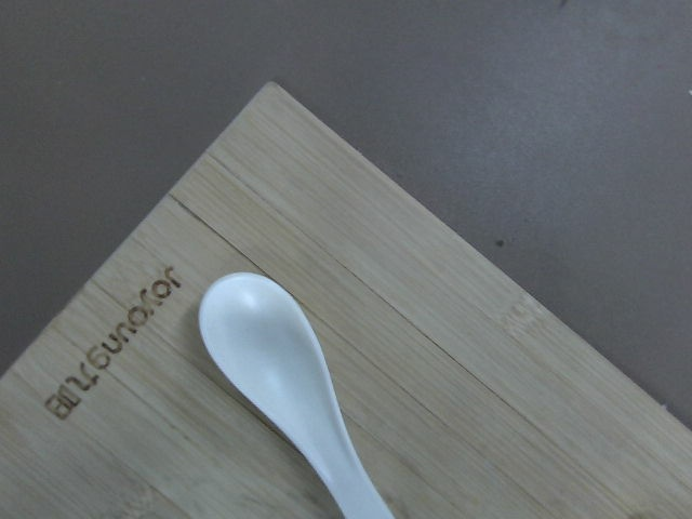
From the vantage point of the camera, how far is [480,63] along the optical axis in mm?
232

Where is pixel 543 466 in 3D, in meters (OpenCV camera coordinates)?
(0.080, 0.086, 0.205)

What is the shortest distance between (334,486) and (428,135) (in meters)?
0.15

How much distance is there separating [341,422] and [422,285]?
6.3cm

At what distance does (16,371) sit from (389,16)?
8.48 inches

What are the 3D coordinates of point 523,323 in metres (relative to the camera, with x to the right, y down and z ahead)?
(0.074, 0.028, 0.209)

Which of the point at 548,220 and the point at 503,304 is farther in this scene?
the point at 548,220

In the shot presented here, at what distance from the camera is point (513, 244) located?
227 mm

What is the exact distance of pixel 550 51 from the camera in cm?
23.6

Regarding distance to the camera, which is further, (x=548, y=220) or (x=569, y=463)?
(x=548, y=220)

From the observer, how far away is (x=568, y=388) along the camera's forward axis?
0.21m

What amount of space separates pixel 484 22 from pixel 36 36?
0.20 meters

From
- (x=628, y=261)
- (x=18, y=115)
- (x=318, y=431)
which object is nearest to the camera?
(x=318, y=431)

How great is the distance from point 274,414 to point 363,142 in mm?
122

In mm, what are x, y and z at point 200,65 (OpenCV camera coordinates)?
(-63, -83, 216)

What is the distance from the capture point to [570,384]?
8.22 inches

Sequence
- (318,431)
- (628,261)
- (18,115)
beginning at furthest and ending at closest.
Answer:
(628,261)
(18,115)
(318,431)

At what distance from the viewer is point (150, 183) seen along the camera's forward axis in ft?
0.69

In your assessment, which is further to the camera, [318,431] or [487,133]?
[487,133]

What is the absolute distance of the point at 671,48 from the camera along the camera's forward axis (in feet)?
0.79

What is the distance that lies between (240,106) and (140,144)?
1.78 inches

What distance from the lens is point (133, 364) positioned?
19.4 cm

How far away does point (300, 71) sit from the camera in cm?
22.2
